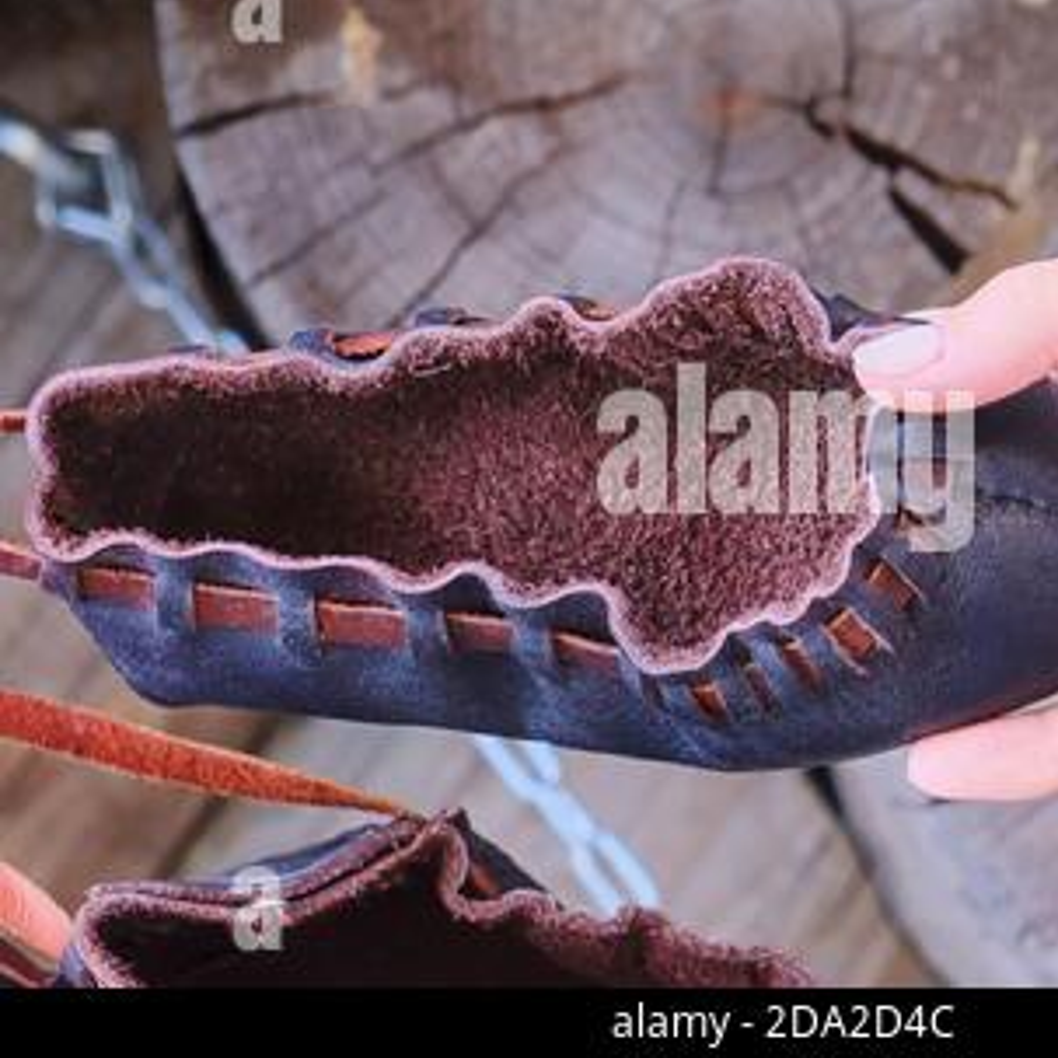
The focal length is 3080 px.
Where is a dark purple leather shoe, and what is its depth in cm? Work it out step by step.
Location: (389, 927)
Opposite edges: (82, 913), (808, 975)
Apparent span = √((808 - 82)² + (975 - 913)²) = 729 px
True span ≈ 16.0 cm
Depth = focal length · true span / apparent span = 3080 · 16.0 / 729 = 67.6 cm
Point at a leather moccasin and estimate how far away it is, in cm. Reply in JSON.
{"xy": [598, 532], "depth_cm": 67.1}
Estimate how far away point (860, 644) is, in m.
0.625
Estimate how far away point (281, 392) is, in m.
0.651
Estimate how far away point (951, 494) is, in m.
0.620
